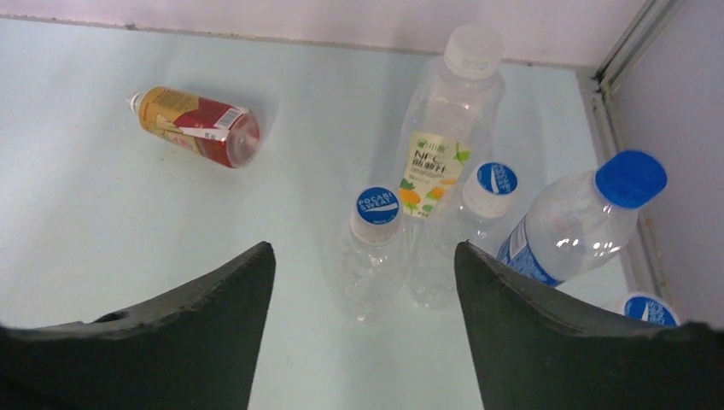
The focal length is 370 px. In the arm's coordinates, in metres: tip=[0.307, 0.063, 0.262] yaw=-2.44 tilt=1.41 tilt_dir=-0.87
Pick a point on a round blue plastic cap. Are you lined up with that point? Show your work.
Round blue plastic cap: pixel (632, 175)
Spot straight below the gripper: (365, 351)
Offset right in the image ≈ 0.148 m
Offset up in the image ≈ 0.056 m
Image right, in the arm's axes = (cos(yaw), sin(yaw)) = (cos(-2.44), sin(-2.44)) = (-0.764, -0.645)
Image up, in the arm's axes = (-sin(yaw), cos(yaw)) = (0.645, -0.764)
Move = offset right * image right + offset up * image up = 0.148 * (-0.764, -0.645) + 0.056 * (0.645, -0.764) = (-0.077, -0.138) m
New position = tip + move = (0.307, 0.063) + (-0.077, -0.138) = (0.230, -0.075) m
Length of the move = sqrt((-0.077)^2 + (-0.138)^2) = 0.158 m
Lined up (within 0.02 m)? 0.158 >= 0.02, so no
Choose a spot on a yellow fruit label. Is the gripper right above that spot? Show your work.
Yellow fruit label: pixel (438, 157)
Spot straight below the gripper: (365, 351)
Offset right in the image ≈ 0.063 m
Offset up in the image ≈ 0.135 m
Image right, in the arm's axes = (cos(yaw), sin(yaw)) = (cos(-2.44), sin(-2.44)) = (-0.764, -0.645)
Image up, in the arm's axes = (-sin(yaw), cos(yaw)) = (0.645, -0.764)
Move = offset right * image right + offset up * image up = 0.063 * (-0.764, -0.645) + 0.135 * (0.645, -0.764) = (0.039, -0.144) m
New position = tip + move = (0.307, 0.063) + (0.039, -0.144) = (0.346, -0.081) m
Length of the move = sqrt(0.039^2 + (-0.144)^2) = 0.149 m
Lined up (within 0.02 m)? 0.149 >= 0.02, so no
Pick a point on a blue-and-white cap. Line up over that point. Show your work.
Blue-and-white cap: pixel (376, 218)
Spot straight below the gripper: (365, 351)
Offset right in the image ≈ 0.007 m
Offset up in the image ≈ 0.039 m
Image right, in the arm's axes = (cos(yaw), sin(yaw)) = (cos(-2.44), sin(-2.44)) = (-0.764, -0.645)
Image up, in the arm's axes = (-sin(yaw), cos(yaw)) = (0.645, -0.764)
Move = offset right * image right + offset up * image up = 0.007 * (-0.764, -0.645) + 0.039 * (0.645, -0.764) = (0.020, -0.034) m
New position = tip + move = (0.307, 0.063) + (0.020, -0.034) = (0.327, 0.029) m
Length of the move = sqrt(0.020^2 + (-0.034)^2) = 0.039 m
Lined up already (within 0.02 m)? 0.039 >= 0.02, so no
